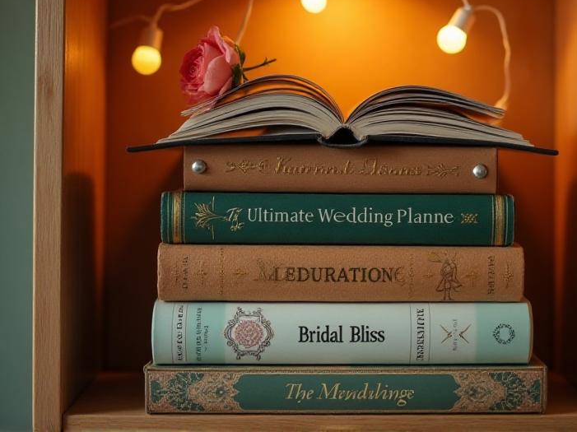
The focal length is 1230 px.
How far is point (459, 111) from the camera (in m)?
0.785
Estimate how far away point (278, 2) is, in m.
0.891
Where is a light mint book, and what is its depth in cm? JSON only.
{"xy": [342, 333], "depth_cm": 75.2}
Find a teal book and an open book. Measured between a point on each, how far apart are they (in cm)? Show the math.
Teal book: at (348, 387), depth ≈ 75.0 cm
Open book: at (333, 127), depth ≈ 75.7 cm
Offset in the image plane ≈ 15.9 cm
Depth offset = 75.7 - 75.0 = 0.7 cm
Straight-line distance = sqrt(offset in the image plane^2 + depth offset^2) = sqrt(15.9^2 + 0.7^2) = 15.9 cm
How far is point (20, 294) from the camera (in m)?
0.913
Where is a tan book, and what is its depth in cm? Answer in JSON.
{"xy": [338, 273], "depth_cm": 75.4}
